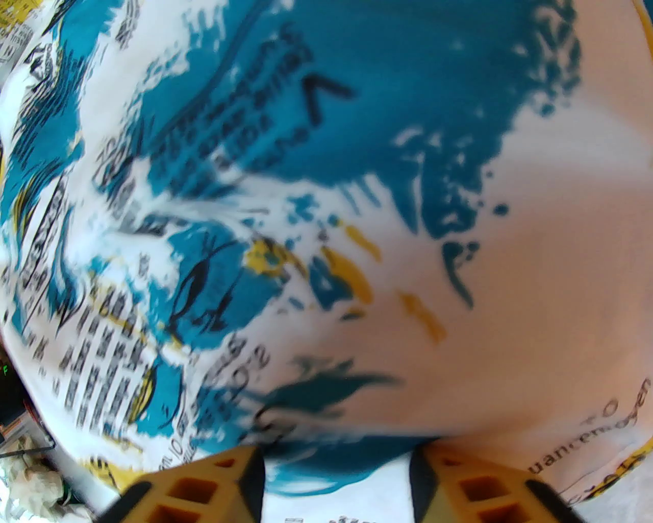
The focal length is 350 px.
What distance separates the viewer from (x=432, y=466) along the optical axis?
0.239 feet

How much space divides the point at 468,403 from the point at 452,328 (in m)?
0.021

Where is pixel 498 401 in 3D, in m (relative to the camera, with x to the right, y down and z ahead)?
(0.043, 0.031, 0.074)

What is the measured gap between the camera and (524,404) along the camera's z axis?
0.236ft

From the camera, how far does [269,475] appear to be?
0.318ft

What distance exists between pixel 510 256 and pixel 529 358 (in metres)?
0.026

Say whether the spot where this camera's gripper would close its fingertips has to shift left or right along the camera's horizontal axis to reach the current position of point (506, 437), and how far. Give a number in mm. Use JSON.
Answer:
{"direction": "right", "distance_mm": 46}

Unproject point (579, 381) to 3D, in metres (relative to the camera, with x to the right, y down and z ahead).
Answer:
(0.064, 0.026, 0.066)

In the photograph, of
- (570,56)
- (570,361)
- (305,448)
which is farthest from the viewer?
(305,448)

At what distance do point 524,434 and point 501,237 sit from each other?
0.055m

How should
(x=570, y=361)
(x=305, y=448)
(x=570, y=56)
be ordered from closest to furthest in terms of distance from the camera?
(x=570, y=56) → (x=570, y=361) → (x=305, y=448)

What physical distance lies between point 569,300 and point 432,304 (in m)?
0.033

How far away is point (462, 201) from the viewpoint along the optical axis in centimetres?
6.4

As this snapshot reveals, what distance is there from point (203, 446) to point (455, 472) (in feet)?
0.261

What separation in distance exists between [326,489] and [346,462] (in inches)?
0.69

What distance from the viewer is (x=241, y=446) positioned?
8.1 centimetres

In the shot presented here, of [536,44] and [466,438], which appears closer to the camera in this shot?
[536,44]

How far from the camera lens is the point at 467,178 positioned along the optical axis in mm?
62

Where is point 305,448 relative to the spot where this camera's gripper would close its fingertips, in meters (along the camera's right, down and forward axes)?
(-0.009, 0.001, 0.001)

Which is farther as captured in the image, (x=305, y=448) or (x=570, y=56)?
(x=305, y=448)

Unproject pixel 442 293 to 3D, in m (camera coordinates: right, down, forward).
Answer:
(0.025, 0.003, 0.071)

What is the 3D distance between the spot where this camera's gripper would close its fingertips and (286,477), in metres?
0.022

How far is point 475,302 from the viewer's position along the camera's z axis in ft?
0.228

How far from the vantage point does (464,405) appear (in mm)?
76

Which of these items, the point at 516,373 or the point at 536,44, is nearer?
the point at 536,44

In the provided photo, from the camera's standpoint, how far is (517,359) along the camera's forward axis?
7.0 centimetres
